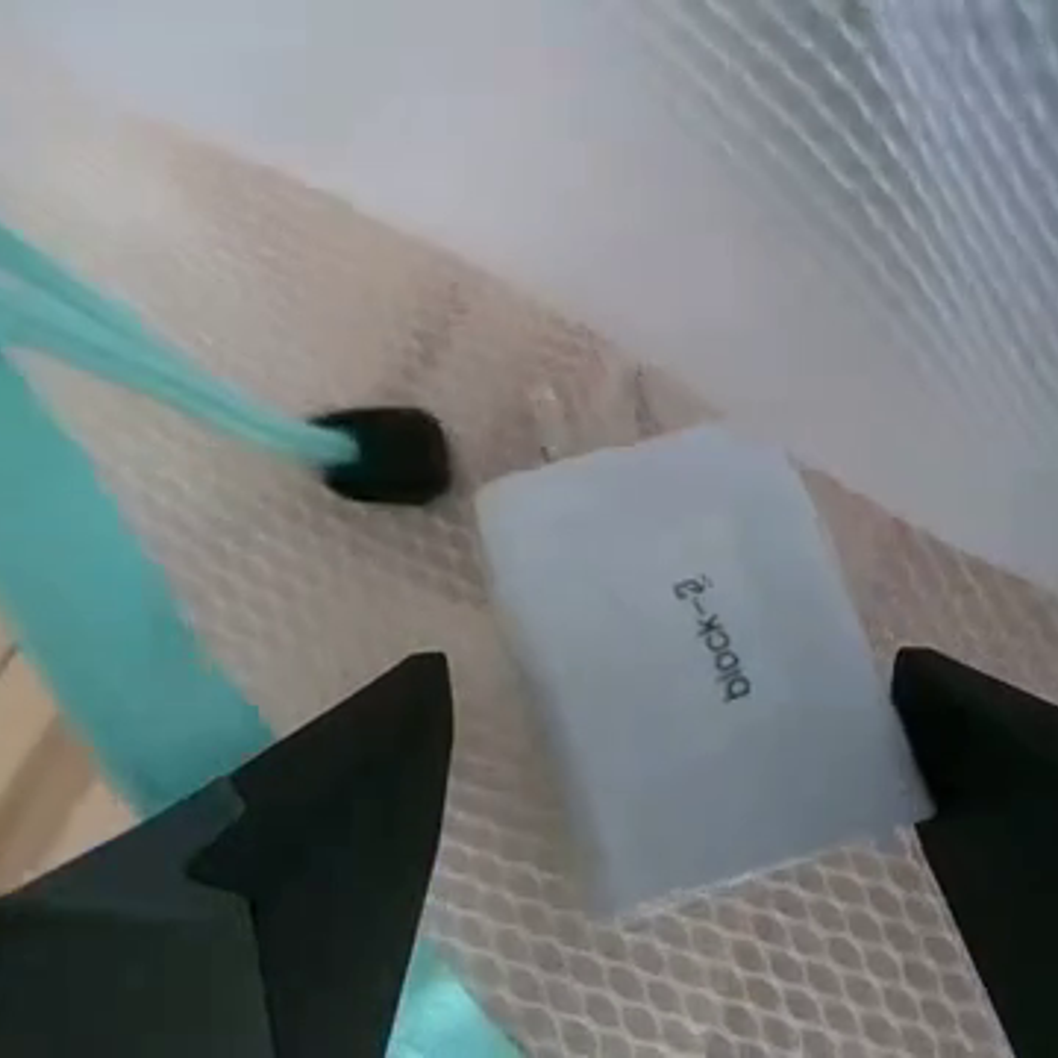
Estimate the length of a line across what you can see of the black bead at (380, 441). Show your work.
Physical span ≈ 1.3 cm
Opposite edges: (380, 407), (380, 504)
Span in the image = 504 − 407 = 97 px
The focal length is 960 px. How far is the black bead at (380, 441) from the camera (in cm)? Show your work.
Distance = focal length × physical span ÷ span in the image = 960 × 1.3 ÷ 97 = 12.9 cm
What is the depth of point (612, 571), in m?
0.10
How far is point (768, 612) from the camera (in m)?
0.10
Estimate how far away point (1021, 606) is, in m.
0.12
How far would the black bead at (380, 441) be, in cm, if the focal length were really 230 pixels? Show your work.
Distance = focal length × physical span ÷ span in the image = 230 × 1.3 ÷ 97 = 3.1 cm
